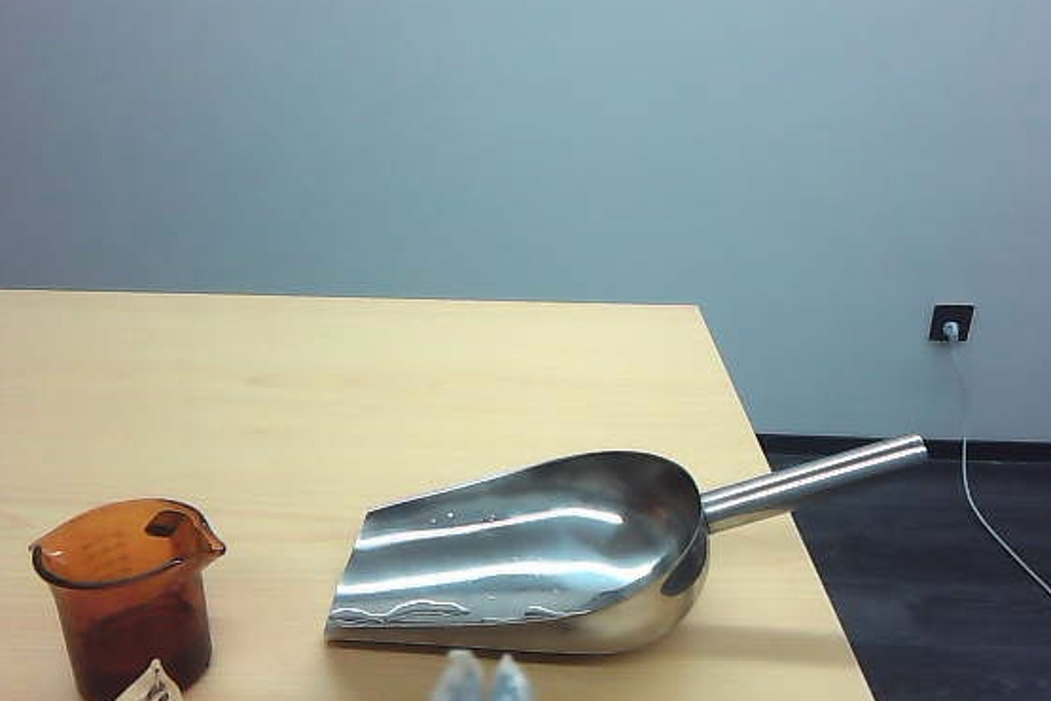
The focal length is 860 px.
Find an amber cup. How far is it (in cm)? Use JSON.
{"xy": [125, 595], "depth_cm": 31.0}
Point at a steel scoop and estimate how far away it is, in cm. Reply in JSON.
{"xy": [538, 552], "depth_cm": 39.8}
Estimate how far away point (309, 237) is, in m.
1.87
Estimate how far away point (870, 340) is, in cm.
206.4
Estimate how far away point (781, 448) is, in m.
2.17
